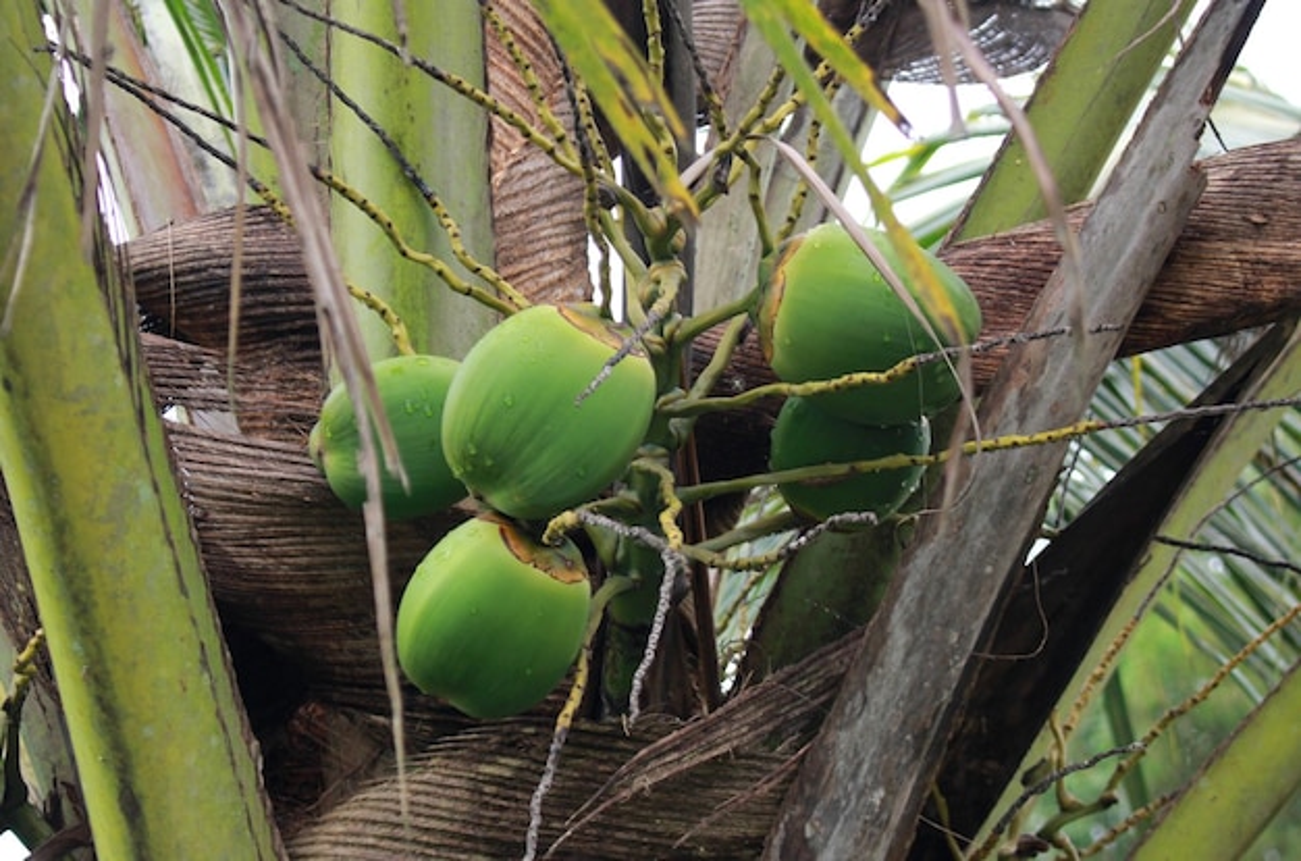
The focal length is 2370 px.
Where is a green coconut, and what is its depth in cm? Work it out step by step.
Pixel: (859, 325)
Opposite edges: (761, 269), (959, 387)
Size in pixels = sqrt((959 - 761)**2 + (387 - 269)**2) = 230 px
Physical size ~ 21.0 cm
Depth = focal length * physical size / size in pixels = 2370 * 21.0 / 230 = 216.4 cm
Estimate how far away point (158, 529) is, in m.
2.08
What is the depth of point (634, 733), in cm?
230.3
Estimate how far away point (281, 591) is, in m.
2.42
